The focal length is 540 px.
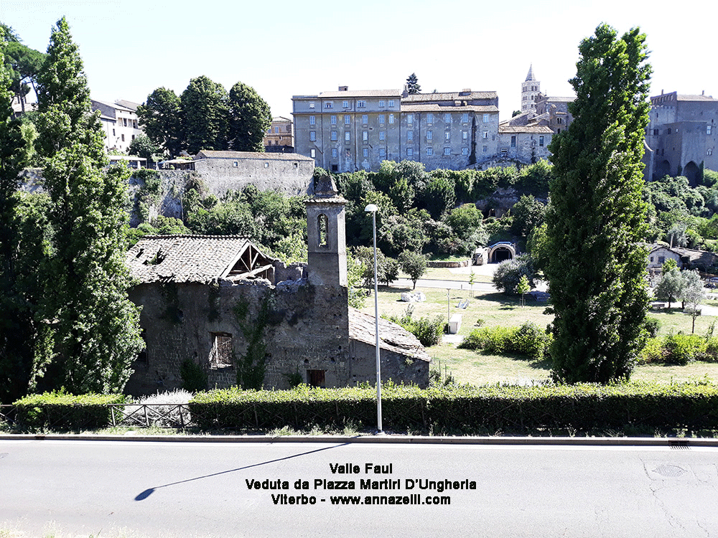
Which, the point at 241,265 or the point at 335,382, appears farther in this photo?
the point at 241,265

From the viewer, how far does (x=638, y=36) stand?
17.5 meters

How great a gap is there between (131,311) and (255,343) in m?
4.64

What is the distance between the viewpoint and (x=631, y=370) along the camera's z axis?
58.1ft

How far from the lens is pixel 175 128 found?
72.6 metres

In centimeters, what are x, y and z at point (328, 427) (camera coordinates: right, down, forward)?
(-85, 444, 1502)

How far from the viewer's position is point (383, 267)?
55438mm

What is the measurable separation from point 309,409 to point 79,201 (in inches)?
405

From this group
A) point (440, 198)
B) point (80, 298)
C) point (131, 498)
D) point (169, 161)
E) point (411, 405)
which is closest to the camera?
point (131, 498)

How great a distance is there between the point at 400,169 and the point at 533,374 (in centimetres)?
5390

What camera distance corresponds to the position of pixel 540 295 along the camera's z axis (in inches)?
2021

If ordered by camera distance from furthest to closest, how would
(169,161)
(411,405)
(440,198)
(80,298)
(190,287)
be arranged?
1. (440,198)
2. (169,161)
3. (190,287)
4. (80,298)
5. (411,405)

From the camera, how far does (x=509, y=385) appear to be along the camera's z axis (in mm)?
16828

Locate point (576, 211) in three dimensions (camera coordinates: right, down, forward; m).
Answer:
(7.24, -1.93, 17.91)

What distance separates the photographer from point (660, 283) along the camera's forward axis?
4822 centimetres

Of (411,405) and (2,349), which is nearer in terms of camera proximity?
(411,405)

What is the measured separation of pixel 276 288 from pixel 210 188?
4608 centimetres

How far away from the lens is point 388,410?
595 inches

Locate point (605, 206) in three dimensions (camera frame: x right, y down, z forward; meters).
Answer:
(7.97, -2.03, 17.36)

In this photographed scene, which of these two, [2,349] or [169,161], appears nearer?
[2,349]

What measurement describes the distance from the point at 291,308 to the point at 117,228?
677cm

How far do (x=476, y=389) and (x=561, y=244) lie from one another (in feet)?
20.0

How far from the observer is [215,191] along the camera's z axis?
64.1 m
